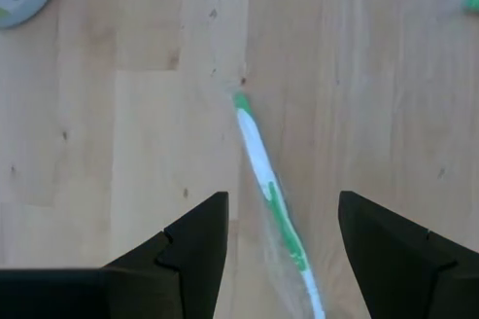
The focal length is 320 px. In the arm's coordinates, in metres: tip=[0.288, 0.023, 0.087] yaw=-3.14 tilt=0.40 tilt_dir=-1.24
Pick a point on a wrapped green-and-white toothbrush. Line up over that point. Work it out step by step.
Wrapped green-and-white toothbrush: at (270, 188)
Spot straight below the gripper: (289, 181)
Gap right in the picture ≈ -0.012 m
Gap up in the picture ≈ -0.004 m
Picture right, in the arm's axes = (cos(yaw), sin(yaw)) = (cos(-3.14), sin(-3.14)) = (-1.000, -0.002)
Picture up, in the arm's axes = (-sin(yaw), cos(yaw)) = (0.002, -1.000)
Move = gap right * picture right + gap up * picture up = -0.012 * (-1.000, -0.002) + (-0.004) * (0.002, -1.000) = (0.012, 0.004) m
Target = tip + move = (0.288, 0.023) + (0.012, 0.004) = (0.300, 0.027) m
Length of the move = sqrt(0.012^2 + 0.004^2) = 0.013 m
Lined up before the move (within 0.02 m)? 0.013 < 0.02, so yes
